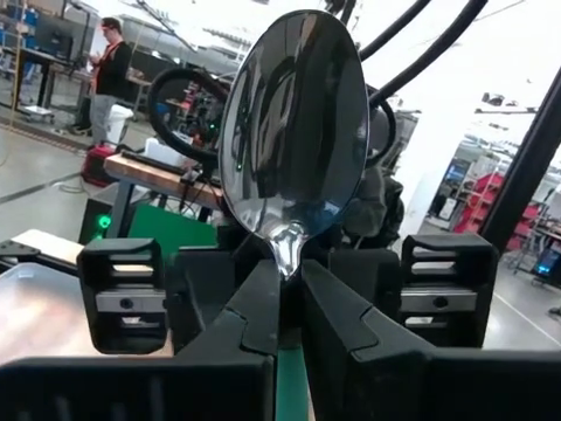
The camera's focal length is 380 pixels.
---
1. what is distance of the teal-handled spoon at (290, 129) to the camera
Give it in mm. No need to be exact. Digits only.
109
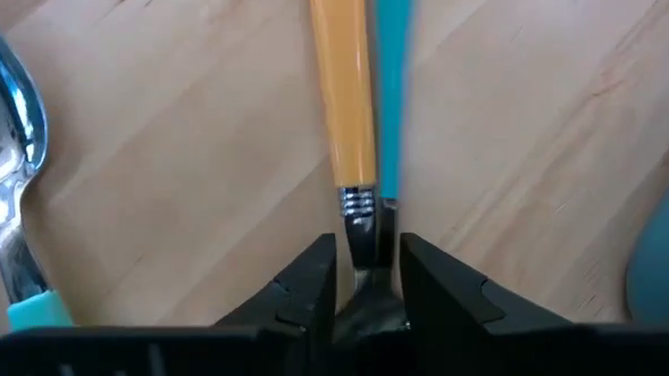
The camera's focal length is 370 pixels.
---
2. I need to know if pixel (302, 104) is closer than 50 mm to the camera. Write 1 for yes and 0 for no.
0
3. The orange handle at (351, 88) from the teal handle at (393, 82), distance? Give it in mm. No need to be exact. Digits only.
14
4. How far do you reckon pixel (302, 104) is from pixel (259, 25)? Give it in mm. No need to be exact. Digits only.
27
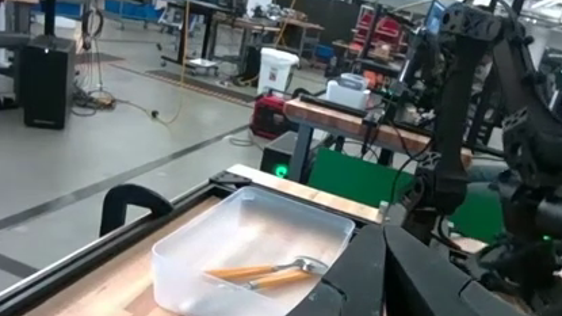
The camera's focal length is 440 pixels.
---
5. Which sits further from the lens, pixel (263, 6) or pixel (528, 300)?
pixel (263, 6)
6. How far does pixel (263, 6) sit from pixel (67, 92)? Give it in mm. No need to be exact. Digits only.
2821
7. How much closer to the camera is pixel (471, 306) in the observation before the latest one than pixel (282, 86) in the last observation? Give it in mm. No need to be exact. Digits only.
4989
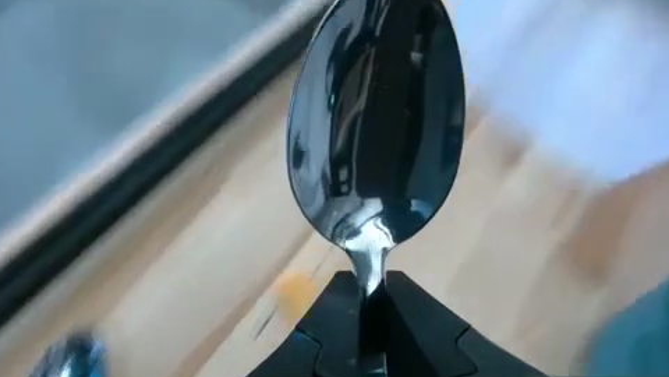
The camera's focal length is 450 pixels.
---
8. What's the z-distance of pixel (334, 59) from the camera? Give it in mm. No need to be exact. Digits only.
108
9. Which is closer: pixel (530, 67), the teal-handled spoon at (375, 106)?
teal-handled spoon at (375, 106)
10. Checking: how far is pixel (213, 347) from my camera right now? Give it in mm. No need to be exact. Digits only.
240
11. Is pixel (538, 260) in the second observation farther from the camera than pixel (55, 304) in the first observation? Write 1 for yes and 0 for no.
0
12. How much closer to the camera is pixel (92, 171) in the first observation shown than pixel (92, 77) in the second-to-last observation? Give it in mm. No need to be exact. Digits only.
1277
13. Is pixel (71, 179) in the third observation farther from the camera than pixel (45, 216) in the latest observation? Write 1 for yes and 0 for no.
1
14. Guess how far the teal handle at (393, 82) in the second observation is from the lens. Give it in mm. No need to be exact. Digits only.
109
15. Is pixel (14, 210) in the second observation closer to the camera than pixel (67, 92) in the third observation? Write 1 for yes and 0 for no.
1
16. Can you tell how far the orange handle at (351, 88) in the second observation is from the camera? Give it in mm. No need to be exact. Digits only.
104
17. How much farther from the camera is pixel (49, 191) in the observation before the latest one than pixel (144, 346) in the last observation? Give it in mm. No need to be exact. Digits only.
2339
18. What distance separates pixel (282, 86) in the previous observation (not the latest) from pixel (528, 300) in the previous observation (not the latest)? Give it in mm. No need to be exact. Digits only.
4651
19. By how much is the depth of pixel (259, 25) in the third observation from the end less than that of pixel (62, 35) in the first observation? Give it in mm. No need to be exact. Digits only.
4346
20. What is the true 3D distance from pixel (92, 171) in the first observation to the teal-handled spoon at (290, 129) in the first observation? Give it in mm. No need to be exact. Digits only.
3731
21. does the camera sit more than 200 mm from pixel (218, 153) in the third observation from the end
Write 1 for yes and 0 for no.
0
